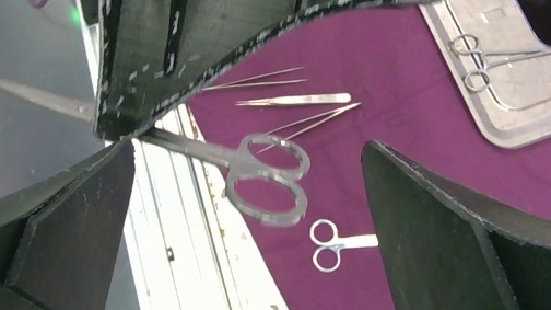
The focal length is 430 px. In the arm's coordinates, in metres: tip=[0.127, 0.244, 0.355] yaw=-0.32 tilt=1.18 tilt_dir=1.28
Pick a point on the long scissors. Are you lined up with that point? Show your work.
Long scissors: at (241, 163)
Where the gripper would land, going straight down: (249, 156)
Gap right in the image ≈ -0.003 m
Gap up in the image ≈ -0.003 m
Image right, in the arm's axes = (cos(yaw), sin(yaw)) = (cos(-0.32), sin(-0.32)) = (0.949, -0.315)
Image up, in the arm's axes = (-sin(yaw), cos(yaw)) = (0.315, 0.949)
Move = gap right · image right + gap up · image up = -0.003 · (0.949, -0.315) + (-0.003) · (0.315, 0.949) = (-0.004, -0.002) m
New position = tip + move = (0.127, 0.244) + (-0.004, -0.002) = (0.123, 0.242) m
Length of the move = √((-0.004)² + (-0.002)²) = 0.004 m
Lined up (within 0.02 m)? 0.004 < 0.02, so yes
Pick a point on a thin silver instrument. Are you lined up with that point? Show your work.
Thin silver instrument: at (465, 45)
Where the gripper would land, going straight down: (249, 156)
Gap right in the image ≈ 0.232 m
Gap up in the image ≈ 0.184 m
Image right, in the arm's axes = (cos(yaw), sin(yaw)) = (cos(-0.32), sin(-0.32)) = (0.949, -0.315)
Image up, in the arm's axes = (-sin(yaw), cos(yaw)) = (0.315, 0.949)
Move = gap right · image right + gap up · image up = 0.232 · (0.949, -0.315) + 0.184 · (0.315, 0.949) = (0.278, 0.102) m
New position = tip + move = (0.127, 0.244) + (0.278, 0.102) = (0.405, 0.346) m
Length of the move = √(0.278² + 0.102²) = 0.296 m
Lined up (within 0.02 m)? 0.296 ≥ 0.02, so no
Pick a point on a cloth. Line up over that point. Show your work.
Cloth: at (379, 56)
Where the gripper would land, going straight down: (249, 156)
Gap right in the image ≈ 0.131 m
Gap up in the image ≈ 0.173 m
Image right, in the arm's axes = (cos(yaw), sin(yaw)) = (cos(-0.32), sin(-0.32)) = (0.949, -0.315)
Image up, in the arm's axes = (-sin(yaw), cos(yaw)) = (0.315, 0.949)
Move = gap right · image right + gap up · image up = 0.131 · (0.949, -0.315) + 0.173 · (0.315, 0.949) = (0.179, 0.123) m
New position = tip + move = (0.127, 0.244) + (0.179, 0.123) = (0.306, 0.367) m
Length of the move = √(0.179² + 0.123²) = 0.217 m
Lined up to begin with (within 0.02 m)? 0.217 ≥ 0.02, so no
